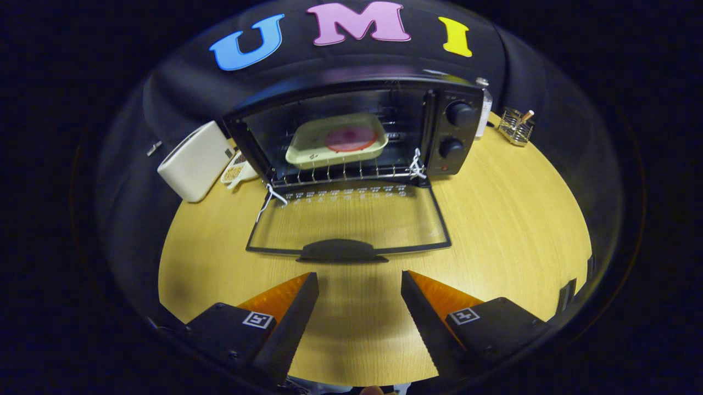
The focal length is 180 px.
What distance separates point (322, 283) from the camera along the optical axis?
0.215 metres

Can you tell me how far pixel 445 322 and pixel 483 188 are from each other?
0.962 ft

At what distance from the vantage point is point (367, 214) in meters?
0.273

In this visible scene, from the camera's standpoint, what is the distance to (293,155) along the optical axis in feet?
0.809

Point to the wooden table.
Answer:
[522, 219]

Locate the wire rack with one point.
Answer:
(346, 173)

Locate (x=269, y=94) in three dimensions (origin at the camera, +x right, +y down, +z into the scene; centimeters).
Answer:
(-9.7, -14.1, 14.6)

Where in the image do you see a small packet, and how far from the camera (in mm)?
(236, 171), 378 mm

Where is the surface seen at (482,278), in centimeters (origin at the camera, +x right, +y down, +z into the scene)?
(17.1, 11.6, 18.0)

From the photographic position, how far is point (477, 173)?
11.40 inches

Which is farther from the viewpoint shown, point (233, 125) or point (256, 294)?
point (256, 294)

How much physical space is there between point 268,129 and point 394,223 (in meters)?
0.276

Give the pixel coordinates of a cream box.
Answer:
(195, 161)

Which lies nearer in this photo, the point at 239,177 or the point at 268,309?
the point at 268,309

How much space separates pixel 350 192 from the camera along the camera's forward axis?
0.991 ft

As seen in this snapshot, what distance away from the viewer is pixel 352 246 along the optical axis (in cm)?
21.6

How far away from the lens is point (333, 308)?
191 mm

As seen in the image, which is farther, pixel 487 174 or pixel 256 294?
pixel 487 174

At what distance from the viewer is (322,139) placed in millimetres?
276

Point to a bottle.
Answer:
(484, 109)

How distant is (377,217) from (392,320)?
169 mm

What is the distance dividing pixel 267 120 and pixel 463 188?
0.365 metres

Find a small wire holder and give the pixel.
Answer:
(515, 127)
